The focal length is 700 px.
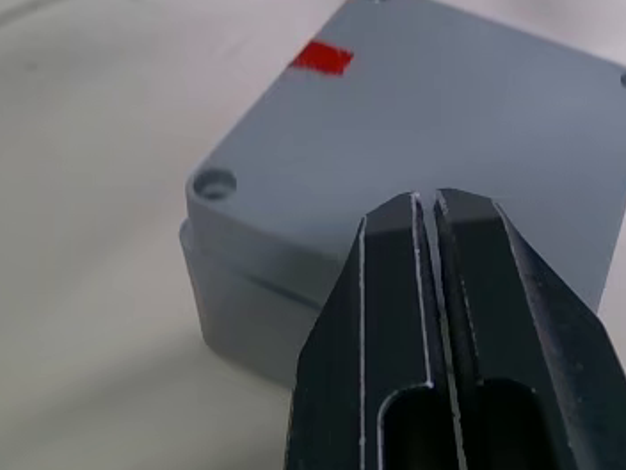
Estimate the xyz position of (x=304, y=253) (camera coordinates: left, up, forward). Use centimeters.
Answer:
(0.1, -0.3, 10.8)

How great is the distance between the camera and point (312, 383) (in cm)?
6.9

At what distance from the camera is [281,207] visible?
11.0cm

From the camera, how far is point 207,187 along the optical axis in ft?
0.37

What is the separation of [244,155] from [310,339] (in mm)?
51

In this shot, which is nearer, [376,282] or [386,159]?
[376,282]

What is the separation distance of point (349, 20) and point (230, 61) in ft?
0.25

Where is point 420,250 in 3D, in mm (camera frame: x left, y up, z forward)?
(-14, -2, 87)

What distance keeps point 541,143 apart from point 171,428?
9.0 centimetres

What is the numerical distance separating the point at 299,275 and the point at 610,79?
0.242ft

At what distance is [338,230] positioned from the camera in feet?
0.36

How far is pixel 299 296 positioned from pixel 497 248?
0.145ft

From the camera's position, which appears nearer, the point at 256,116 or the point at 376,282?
the point at 376,282

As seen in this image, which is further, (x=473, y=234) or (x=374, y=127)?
(x=374, y=127)

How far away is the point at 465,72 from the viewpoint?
0.431 ft

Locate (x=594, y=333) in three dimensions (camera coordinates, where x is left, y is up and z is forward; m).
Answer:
(-0.028, -0.010, 0.068)

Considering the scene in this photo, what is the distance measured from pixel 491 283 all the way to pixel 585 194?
0.05m

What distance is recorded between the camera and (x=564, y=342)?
6.7cm

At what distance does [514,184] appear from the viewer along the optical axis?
0.12 meters

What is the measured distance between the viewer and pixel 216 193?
0.11 meters

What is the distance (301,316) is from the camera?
0.12 metres

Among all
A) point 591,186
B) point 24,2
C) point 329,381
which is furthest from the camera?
point 24,2

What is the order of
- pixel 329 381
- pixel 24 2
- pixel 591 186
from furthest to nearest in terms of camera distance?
pixel 24 2
pixel 591 186
pixel 329 381
